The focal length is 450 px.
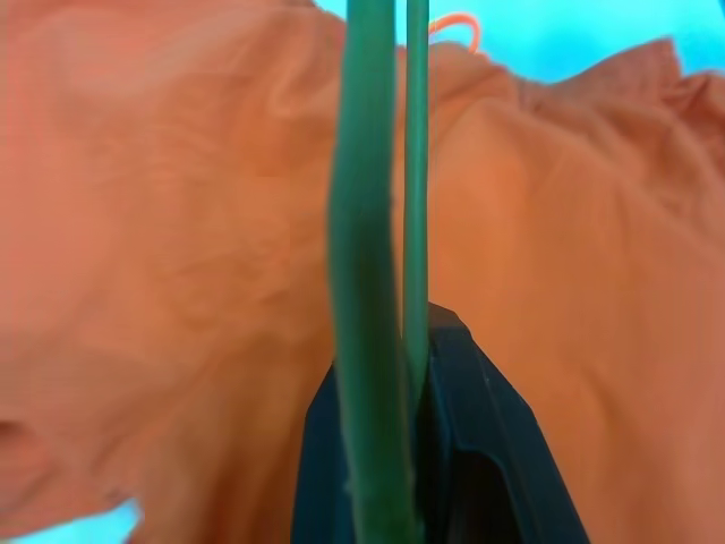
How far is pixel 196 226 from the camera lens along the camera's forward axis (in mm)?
146

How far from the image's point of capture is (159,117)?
158 mm

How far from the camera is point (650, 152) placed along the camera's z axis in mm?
190

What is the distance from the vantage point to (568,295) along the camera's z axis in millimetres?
153

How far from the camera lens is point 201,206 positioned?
5.83 inches

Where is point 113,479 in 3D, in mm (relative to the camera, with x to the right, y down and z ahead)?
(-65, 54, 114)

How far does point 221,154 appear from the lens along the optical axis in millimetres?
155

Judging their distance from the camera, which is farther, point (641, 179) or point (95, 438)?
point (641, 179)

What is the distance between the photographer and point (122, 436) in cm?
11.8

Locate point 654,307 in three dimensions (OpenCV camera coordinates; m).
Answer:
(0.099, 0.012, 0.153)

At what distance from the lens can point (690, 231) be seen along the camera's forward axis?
0.178m

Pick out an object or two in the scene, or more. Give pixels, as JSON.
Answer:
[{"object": "wire", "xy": [369, 285]}]

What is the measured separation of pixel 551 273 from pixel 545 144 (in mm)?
55

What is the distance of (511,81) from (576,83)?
0.136 ft

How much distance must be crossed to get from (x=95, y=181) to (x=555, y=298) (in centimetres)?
16.1

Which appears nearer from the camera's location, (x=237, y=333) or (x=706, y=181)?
(x=237, y=333)

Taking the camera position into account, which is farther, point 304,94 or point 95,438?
point 304,94

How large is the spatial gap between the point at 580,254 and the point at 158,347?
0.473ft
